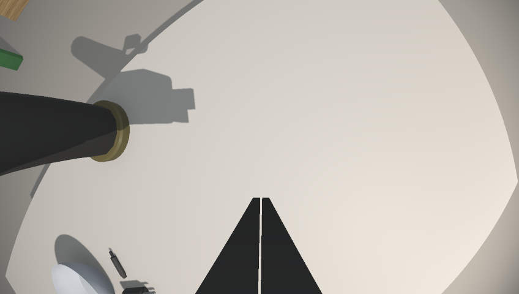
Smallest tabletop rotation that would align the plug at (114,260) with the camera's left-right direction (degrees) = 68
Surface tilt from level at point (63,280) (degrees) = 66
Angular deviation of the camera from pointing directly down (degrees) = 2
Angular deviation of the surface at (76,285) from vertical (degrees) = 35
